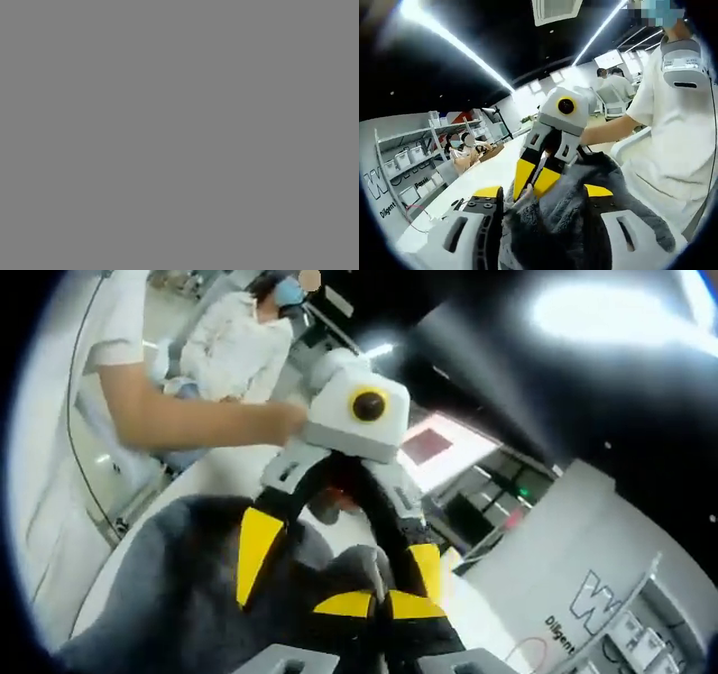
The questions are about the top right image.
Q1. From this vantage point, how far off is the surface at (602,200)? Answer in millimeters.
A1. It's about 73 mm away.

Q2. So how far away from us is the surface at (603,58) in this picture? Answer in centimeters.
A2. I'd say 199.5 cm.

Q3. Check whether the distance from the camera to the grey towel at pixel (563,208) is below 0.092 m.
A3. no

